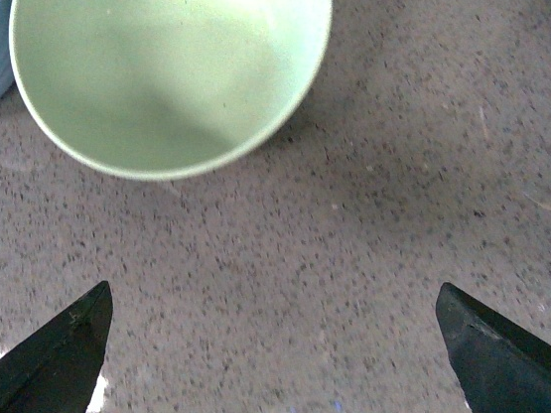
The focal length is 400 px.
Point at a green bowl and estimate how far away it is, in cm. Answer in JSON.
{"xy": [169, 60], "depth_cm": 21.7}
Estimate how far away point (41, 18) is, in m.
0.18
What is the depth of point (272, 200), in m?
0.20
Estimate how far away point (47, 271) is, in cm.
21.8
